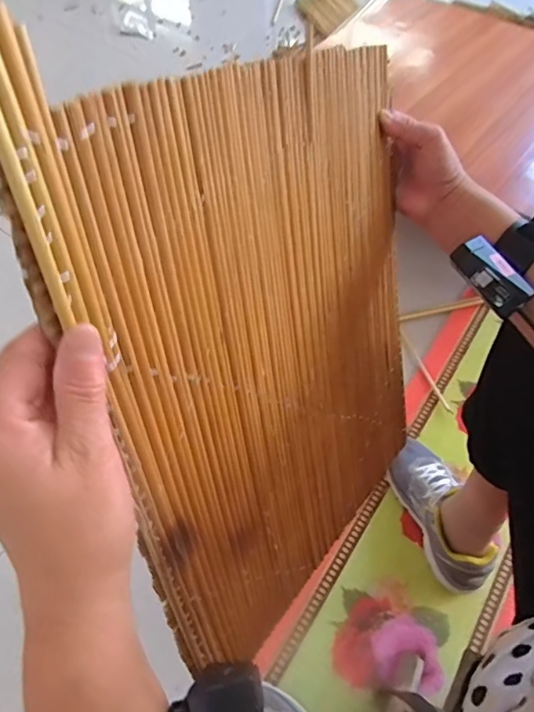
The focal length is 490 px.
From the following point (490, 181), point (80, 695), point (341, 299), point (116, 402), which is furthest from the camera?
point (490, 181)

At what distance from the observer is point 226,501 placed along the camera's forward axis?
13.98 inches

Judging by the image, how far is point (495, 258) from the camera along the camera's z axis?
420mm

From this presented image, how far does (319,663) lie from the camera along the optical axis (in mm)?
683

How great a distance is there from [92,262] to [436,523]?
0.675m

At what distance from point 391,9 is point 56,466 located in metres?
1.696

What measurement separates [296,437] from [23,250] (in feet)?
0.936

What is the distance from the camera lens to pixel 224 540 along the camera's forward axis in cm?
36.4

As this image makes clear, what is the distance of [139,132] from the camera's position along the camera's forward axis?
220 mm

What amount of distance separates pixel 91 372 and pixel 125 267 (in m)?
0.057

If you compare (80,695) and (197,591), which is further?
(197,591)

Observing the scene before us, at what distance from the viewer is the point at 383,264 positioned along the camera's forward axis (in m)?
0.500

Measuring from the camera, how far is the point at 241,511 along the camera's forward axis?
0.374 meters

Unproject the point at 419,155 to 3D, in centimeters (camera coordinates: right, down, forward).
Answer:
(13.8, -18.1, 45.9)

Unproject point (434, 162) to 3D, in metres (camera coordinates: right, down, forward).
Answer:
(0.151, -0.175, 0.458)

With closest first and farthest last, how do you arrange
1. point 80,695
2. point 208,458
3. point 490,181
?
point 80,695, point 208,458, point 490,181

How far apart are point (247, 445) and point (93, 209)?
0.210 m

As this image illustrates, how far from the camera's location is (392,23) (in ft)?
4.852

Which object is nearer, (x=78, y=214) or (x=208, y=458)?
(x=78, y=214)

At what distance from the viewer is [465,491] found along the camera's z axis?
66.1cm

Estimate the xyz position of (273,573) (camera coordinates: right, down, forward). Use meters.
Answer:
(0.005, 0.198, 0.439)

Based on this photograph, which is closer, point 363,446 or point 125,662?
point 125,662

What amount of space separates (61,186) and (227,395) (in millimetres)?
174
